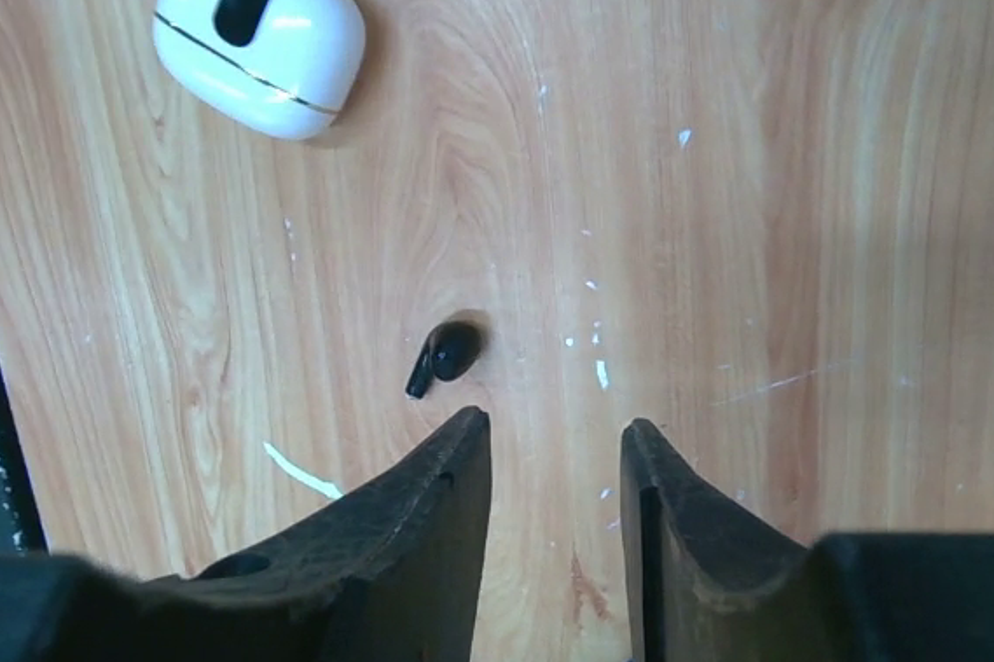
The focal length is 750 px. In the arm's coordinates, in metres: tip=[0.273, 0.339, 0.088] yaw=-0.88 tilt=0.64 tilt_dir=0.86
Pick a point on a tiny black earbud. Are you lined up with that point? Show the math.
Tiny black earbud: at (453, 341)
Spot straight below the gripper: (597, 339)
Gap right in the image: about -0.041 m
Gap up in the image: about -0.001 m
Image right, in the arm's axes = (cos(yaw), sin(yaw)) = (cos(-0.88), sin(-0.88)) = (0.637, -0.771)
Image up, in the arm's axes = (-sin(yaw), cos(yaw)) = (0.771, 0.637)
Move = gap right * image right + gap up * image up = -0.041 * (0.637, -0.771) + (-0.001) * (0.771, 0.637) = (-0.027, 0.031) m
Goal = tip + move = (0.273, 0.339) + (-0.027, 0.031) = (0.246, 0.370) m
Length of the move = sqrt((-0.027)^2 + 0.031^2) = 0.041 m
Lined up (within 0.02 m)? 0.041 >= 0.02, so no
